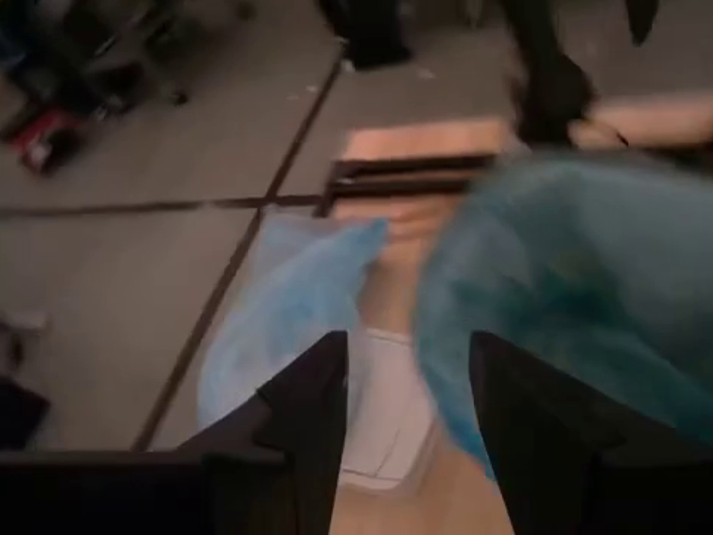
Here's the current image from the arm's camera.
| more distant of the spot at pixel <152, 125> / the spot at pixel <146, 205> | The spot at pixel <152, 125>. |
| the bag at <288, 315> camera range | 54 centimeters. |
| the spot at pixel <507, 477> z-depth | 9 centimeters. |
| sensor-to-spot at pixel <318, 80> distance | 284 centimeters. |
| est. distance the bag at <288, 315> to the spot at pixel <152, 125> | 315 centimeters. |
